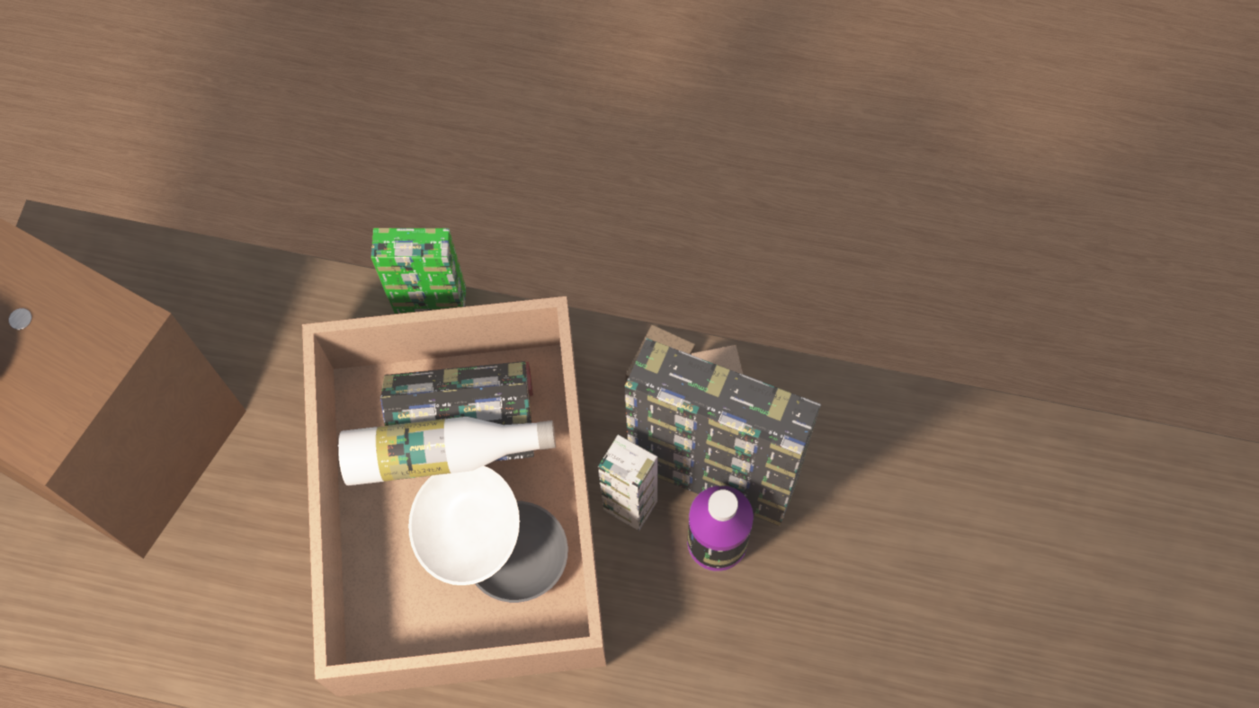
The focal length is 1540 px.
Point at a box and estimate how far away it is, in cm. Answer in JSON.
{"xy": [718, 428], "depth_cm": 153.8}
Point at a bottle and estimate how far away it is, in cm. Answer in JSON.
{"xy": [434, 447], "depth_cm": 165.9}
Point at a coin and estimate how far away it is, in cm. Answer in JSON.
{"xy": [20, 319], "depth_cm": 154.5}
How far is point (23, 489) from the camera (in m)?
1.802
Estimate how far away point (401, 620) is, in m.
1.736
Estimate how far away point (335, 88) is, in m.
2.869
